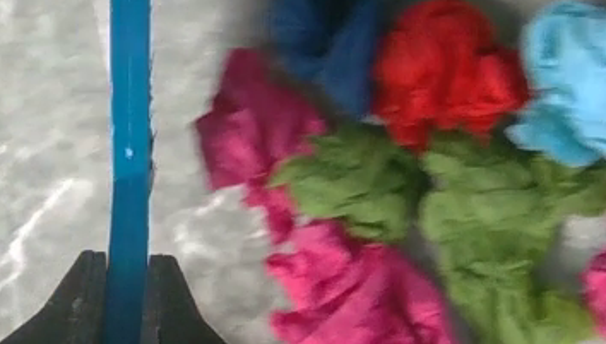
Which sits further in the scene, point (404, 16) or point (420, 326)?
point (420, 326)

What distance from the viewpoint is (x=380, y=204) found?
0.21m

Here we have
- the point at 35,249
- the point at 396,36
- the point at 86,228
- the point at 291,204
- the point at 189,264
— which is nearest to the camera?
the point at 396,36

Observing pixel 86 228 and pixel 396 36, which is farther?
pixel 86 228

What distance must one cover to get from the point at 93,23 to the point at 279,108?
10.5 cm

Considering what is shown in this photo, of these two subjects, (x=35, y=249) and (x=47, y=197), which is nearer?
(x=47, y=197)

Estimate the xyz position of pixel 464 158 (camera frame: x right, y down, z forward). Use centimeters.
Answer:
(3.9, -0.3, 19.6)

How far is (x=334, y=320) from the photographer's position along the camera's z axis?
0.746 ft

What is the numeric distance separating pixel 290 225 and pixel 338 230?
2.1 centimetres

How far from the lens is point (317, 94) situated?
0.22 m

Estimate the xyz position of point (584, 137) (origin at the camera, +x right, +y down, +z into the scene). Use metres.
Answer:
(0.060, -0.007, 0.176)

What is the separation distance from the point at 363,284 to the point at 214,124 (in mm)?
65

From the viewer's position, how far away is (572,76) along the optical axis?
0.17 metres

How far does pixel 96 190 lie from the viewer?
1.047ft

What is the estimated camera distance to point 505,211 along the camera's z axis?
0.19 meters

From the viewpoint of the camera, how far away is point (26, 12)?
0.996 ft

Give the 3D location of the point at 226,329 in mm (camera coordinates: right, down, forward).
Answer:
(-32, 64, 303)

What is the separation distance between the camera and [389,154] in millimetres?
211

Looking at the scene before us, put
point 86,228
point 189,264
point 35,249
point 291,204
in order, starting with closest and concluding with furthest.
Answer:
1. point 291,204
2. point 189,264
3. point 86,228
4. point 35,249

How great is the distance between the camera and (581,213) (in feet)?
0.65

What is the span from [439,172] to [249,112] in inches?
2.29

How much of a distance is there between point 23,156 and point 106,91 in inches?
3.17
